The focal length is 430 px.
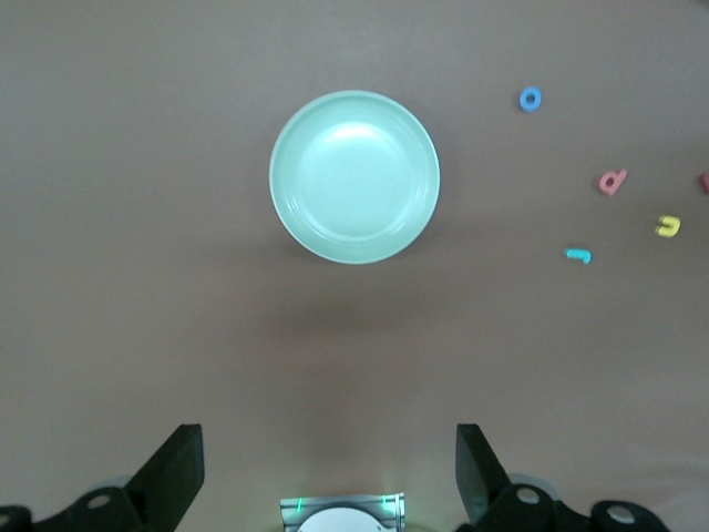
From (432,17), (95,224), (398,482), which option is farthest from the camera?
(398,482)

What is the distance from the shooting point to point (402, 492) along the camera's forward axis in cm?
66.3

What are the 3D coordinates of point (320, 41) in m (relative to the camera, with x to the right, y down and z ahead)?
(-0.042, -0.258, 0.480)

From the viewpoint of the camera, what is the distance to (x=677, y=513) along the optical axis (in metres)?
0.684

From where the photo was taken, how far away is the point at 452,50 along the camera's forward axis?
0.485m

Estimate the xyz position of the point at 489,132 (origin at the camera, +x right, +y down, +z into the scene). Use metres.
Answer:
(0.157, -0.166, 0.512)

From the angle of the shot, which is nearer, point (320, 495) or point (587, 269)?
point (587, 269)

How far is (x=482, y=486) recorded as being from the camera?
0.381 ft

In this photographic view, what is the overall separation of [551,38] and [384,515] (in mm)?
702

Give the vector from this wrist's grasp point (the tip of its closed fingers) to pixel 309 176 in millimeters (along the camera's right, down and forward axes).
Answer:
(-48, -176, 353)

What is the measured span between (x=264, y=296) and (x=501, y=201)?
327 mm

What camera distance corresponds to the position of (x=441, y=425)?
0.629 m

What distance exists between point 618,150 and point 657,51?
112 millimetres

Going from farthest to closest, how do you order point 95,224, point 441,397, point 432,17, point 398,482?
1. point 398,482
2. point 441,397
3. point 95,224
4. point 432,17

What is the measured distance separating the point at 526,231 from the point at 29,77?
0.617 m

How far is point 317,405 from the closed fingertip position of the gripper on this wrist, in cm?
47.2

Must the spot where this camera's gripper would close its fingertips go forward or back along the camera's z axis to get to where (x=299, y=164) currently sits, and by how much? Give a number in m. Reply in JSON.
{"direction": "forward", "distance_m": 0.348}

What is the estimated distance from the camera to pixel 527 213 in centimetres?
54.1

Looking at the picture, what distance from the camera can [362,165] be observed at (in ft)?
1.691

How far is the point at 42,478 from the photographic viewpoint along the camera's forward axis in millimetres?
645

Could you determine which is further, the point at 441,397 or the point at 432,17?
the point at 441,397

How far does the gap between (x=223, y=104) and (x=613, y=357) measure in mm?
615

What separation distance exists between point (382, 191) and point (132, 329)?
38.2 centimetres

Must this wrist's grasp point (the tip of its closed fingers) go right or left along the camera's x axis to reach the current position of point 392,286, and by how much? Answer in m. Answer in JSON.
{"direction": "right", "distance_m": 0.056}

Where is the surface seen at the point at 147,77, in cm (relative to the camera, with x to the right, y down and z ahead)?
(-24.1, -22.2, 48.7)

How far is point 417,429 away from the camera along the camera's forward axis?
2.066ft

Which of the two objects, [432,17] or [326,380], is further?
[326,380]
